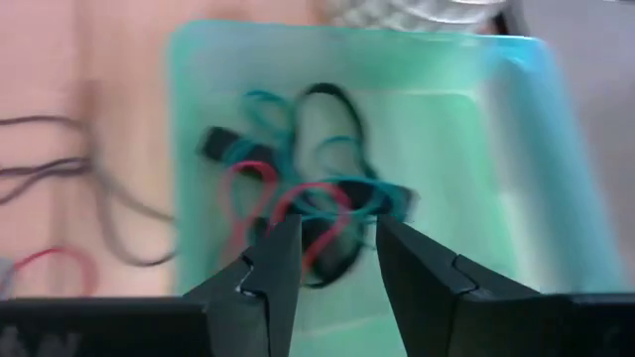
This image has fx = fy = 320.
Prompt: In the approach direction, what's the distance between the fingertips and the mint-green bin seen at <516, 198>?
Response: 0.149 m

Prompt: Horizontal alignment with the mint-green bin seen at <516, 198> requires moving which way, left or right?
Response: right

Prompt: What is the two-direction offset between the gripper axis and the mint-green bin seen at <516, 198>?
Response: right: 0.157 m; down: 0.056 m

